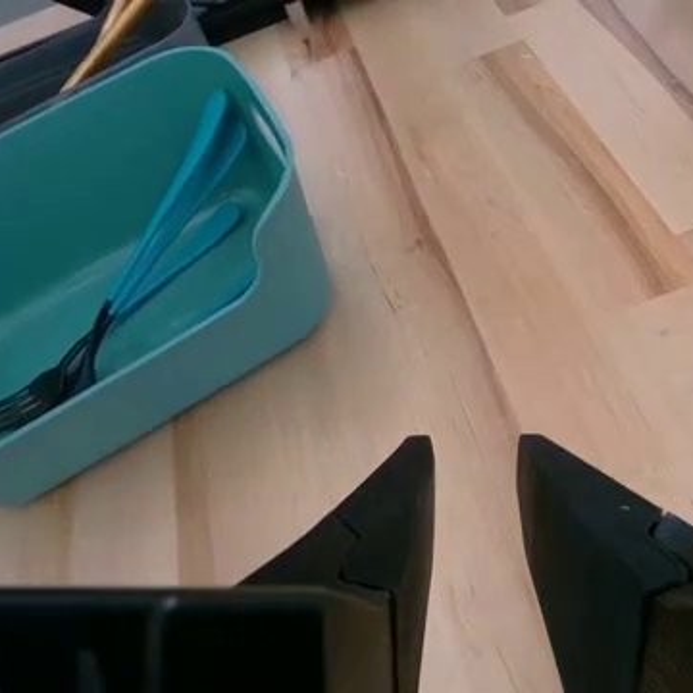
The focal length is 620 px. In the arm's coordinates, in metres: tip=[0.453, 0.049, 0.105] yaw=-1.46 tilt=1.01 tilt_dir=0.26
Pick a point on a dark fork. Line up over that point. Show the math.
Dark fork: at (8, 409)
Where the gripper would land: (541, 611)
Gap right in the picture ≈ -0.229 m
Gap up in the picture ≈ 0.095 m
Picture right, in the arm's axes = (cos(yaw), sin(yaw)) = (cos(-1.46), sin(-1.46)) = (0.111, -0.994)
Picture up, in the arm's axes = (-sin(yaw), cos(yaw)) = (0.994, 0.111)
Move = gap right × picture right + gap up × picture up = -0.229 × (0.111, -0.994) + 0.095 × (0.994, 0.111) = (0.069, 0.238) m
Goal = tip + move = (0.453, 0.049) + (0.069, 0.238) = (0.522, 0.287) m
Distance to move = √(0.069² + 0.238²) = 0.248 m
Lined up before the move (within 0.02 m)? 0.248 ≥ 0.02, so no
